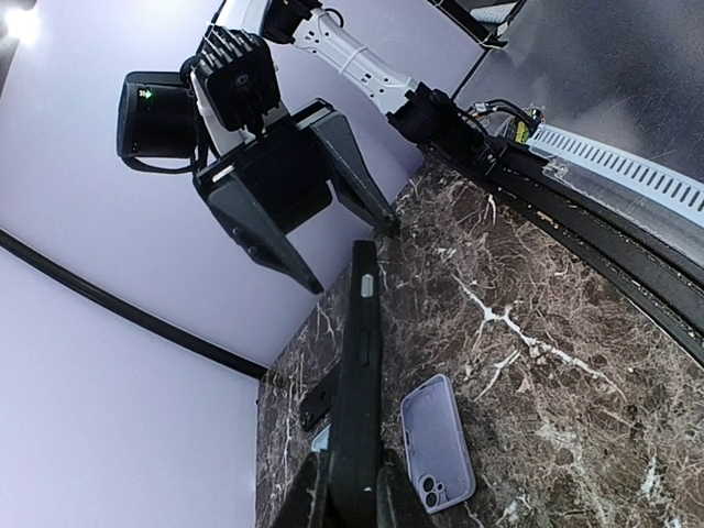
Range to the surface at [163, 312] in mm? Roughly is fine. Reply in plain English. -> Roughly 917 mm from the viewpoint.
For this image, determine the depth of the surface at [436, 367]. Give it in mm. Roughly is fine. Reply in plain English. -> Maybe 436 mm.
What is the depth value of the surface at [359, 142] in mm? Roughly is fine. Reply in plain English. -> 771 mm or so.
